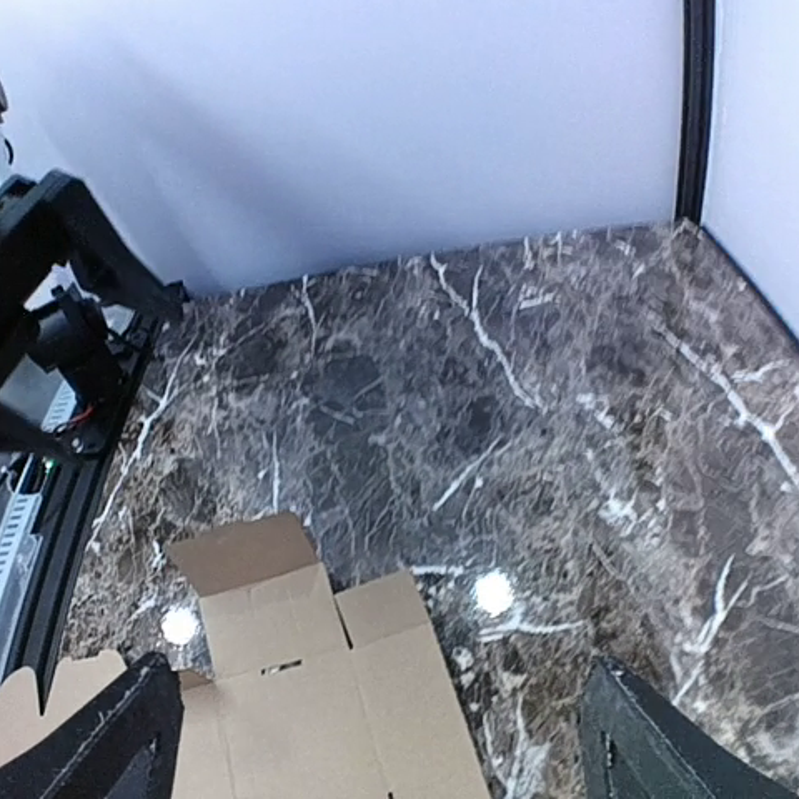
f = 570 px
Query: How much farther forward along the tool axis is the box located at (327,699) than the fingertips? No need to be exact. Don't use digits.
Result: sixteen centimetres
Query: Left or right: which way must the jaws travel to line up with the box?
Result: left
